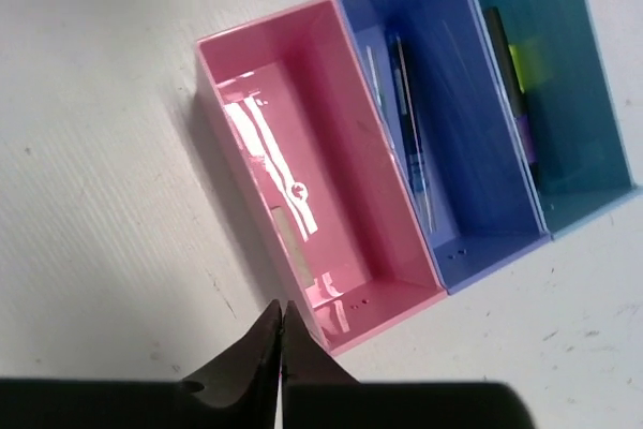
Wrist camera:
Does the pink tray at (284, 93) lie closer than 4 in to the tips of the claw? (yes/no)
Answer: no
